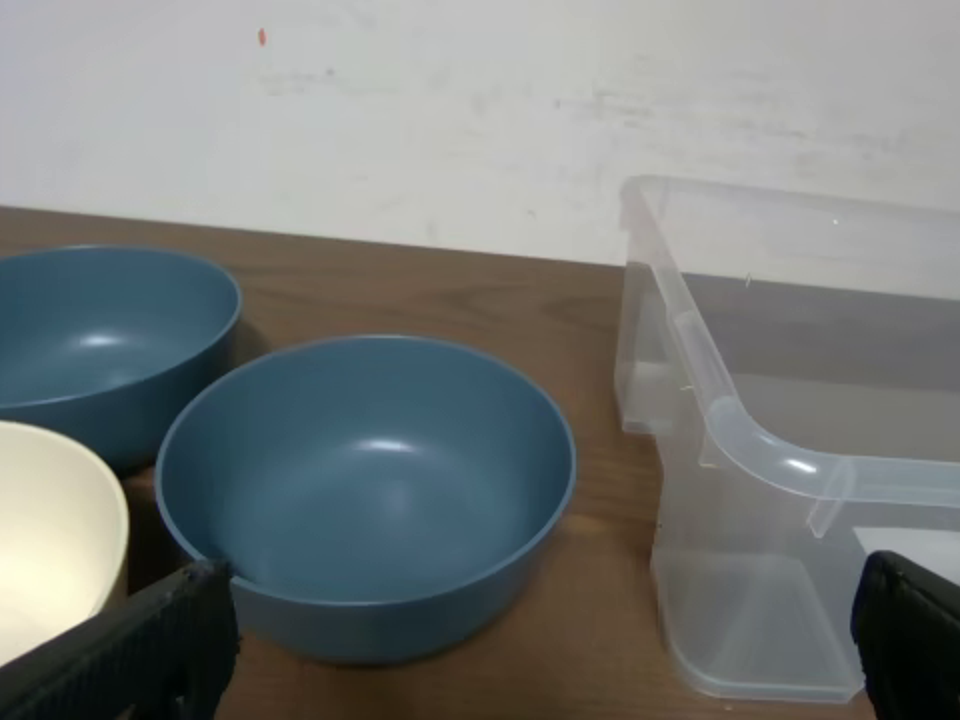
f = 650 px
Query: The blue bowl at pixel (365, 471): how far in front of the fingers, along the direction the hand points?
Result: 21.1 cm
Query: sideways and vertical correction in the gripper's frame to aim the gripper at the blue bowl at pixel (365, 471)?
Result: left: 8.9 cm / down: 13.0 cm
